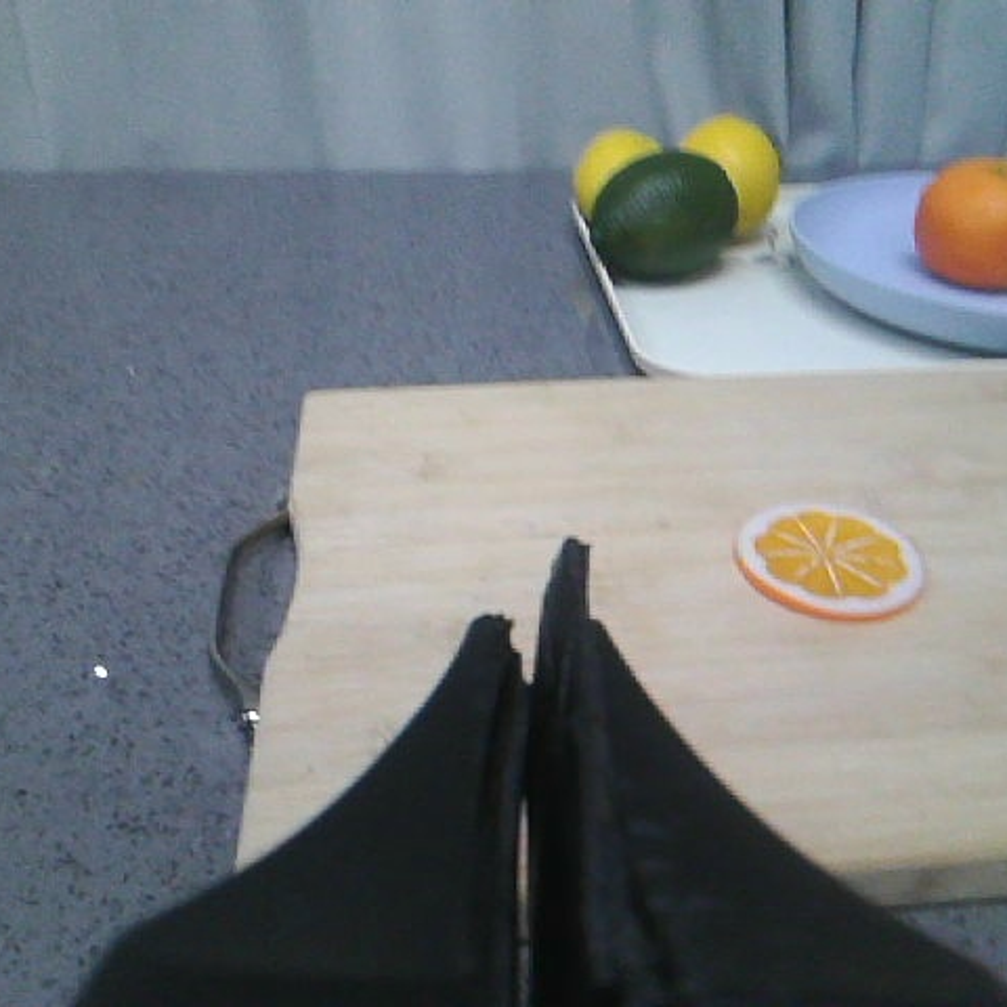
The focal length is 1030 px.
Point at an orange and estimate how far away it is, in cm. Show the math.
Location: (991, 221)
Edges: (992, 158), (992, 290)
Size in the image = 290 − 158 = 132 px
Actual size ≈ 6.8 cm
Depth = focal length × actual size ÷ size in the image = 1030 × 6.8 ÷ 132 = 53.1 cm
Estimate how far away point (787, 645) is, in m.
0.293
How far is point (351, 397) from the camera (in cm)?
41.2
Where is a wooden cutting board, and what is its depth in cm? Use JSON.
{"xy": [1003, 739], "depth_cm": 26.5}
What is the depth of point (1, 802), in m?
0.255
